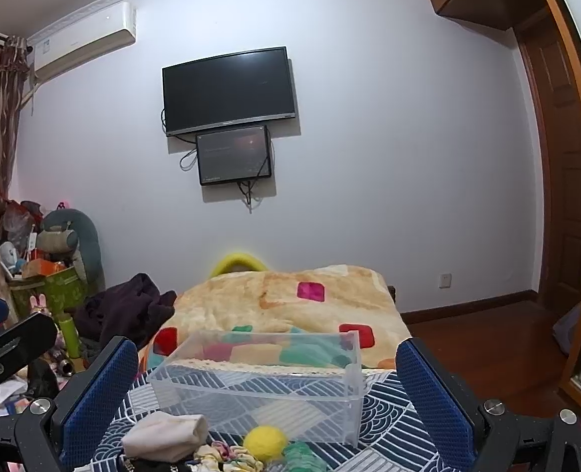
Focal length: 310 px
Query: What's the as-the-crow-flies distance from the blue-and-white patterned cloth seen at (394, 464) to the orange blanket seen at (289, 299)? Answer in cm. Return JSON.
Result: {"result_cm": 65.1}
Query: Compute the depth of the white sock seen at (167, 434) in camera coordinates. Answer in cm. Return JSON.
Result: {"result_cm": 23.6}
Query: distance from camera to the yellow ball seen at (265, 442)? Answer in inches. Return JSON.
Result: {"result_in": 10.3}
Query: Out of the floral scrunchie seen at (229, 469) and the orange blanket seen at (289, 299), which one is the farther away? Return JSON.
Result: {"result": "orange blanket"}
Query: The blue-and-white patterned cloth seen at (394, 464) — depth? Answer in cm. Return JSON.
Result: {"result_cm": 24.2}
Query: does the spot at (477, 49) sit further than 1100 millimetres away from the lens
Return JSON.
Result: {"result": true}
